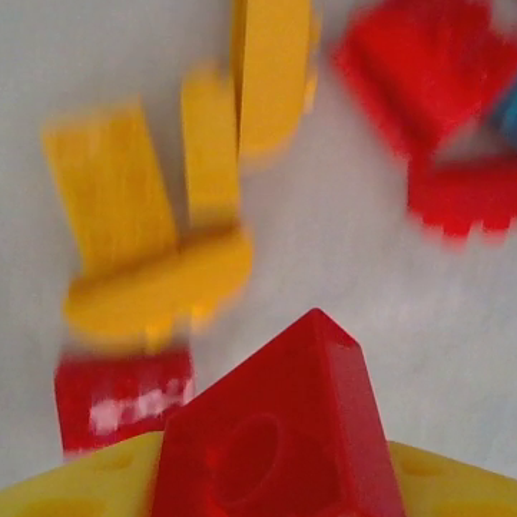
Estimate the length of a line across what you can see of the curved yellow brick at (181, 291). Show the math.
Physical size ≈ 5.8 cm
Opposite edges: (74, 329), (251, 268)
Apparent size = √((251 - 74)² + (329 - 268)²) = 187 px
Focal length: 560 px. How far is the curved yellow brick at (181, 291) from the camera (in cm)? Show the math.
Depth = focal length · physical size / apparent size = 560 · 5.8 / 187 = 17.4 cm
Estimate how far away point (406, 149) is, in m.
0.191
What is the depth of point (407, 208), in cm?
22.1
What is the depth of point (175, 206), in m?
0.201
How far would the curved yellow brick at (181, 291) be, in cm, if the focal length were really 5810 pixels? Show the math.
Depth = focal length · physical size / apparent size = 5810 · 5.8 / 187 = 180.2 cm
